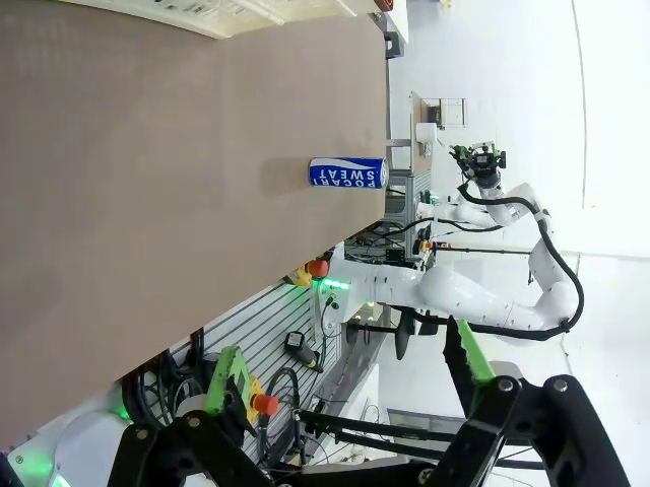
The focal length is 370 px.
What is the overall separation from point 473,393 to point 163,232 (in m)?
0.321

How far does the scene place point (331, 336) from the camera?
1114mm

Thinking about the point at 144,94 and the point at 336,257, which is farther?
the point at 336,257

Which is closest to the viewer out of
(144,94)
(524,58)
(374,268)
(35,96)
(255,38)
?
(35,96)

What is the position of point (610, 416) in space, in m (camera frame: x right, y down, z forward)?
(2.745, 1.611, 2.496)

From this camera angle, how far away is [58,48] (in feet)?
0.652

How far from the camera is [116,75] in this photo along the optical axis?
25.9 centimetres

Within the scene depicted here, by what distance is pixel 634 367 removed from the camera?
10.014 feet

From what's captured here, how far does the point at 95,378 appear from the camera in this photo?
10.59 inches

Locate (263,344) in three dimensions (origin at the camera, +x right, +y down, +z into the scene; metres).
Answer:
(-0.140, 0.214, 0.801)

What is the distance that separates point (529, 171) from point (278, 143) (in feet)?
13.620

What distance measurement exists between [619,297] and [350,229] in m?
4.510

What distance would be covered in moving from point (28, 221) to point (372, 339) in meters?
4.224

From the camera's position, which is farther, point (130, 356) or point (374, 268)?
point (374, 268)

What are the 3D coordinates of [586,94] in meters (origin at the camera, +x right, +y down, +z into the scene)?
(3.039, -1.800, 3.246)

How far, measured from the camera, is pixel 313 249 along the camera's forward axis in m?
0.680

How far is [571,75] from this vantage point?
3266mm

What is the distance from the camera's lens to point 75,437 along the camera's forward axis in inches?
13.26

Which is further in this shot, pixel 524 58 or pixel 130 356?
pixel 524 58

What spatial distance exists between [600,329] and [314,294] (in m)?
4.547

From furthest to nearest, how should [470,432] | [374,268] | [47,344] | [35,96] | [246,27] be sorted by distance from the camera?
[374,268]
[246,27]
[47,344]
[35,96]
[470,432]

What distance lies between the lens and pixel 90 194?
25.9cm

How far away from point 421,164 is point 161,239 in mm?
2647
